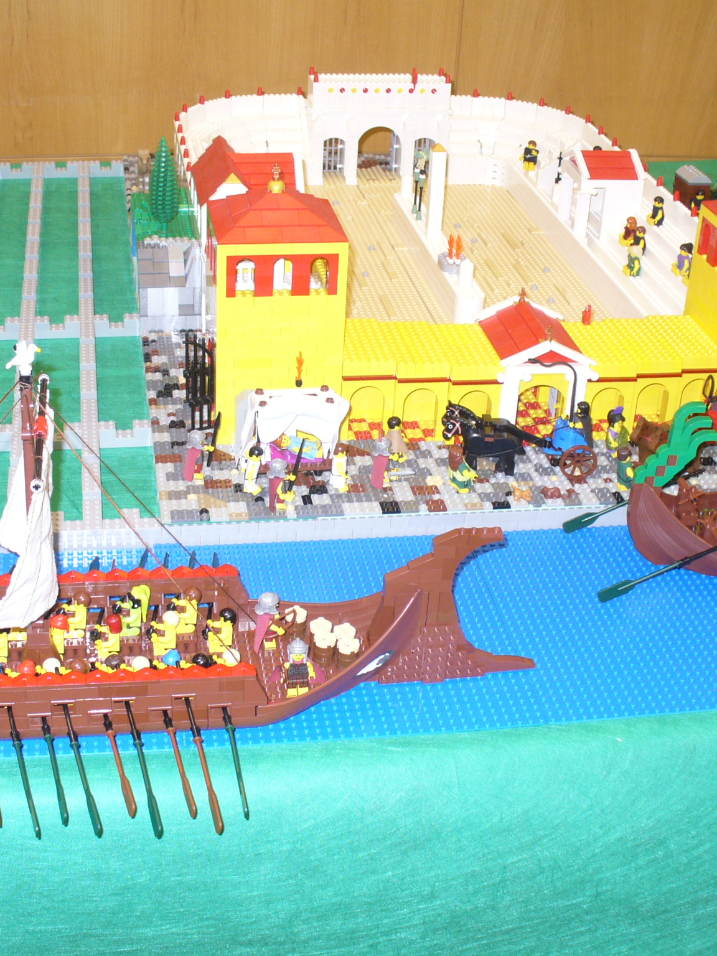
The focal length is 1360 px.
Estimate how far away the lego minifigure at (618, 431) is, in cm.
126.4
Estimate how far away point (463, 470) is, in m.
1.179
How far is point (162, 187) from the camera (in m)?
1.692
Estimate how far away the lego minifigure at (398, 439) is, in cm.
122.4
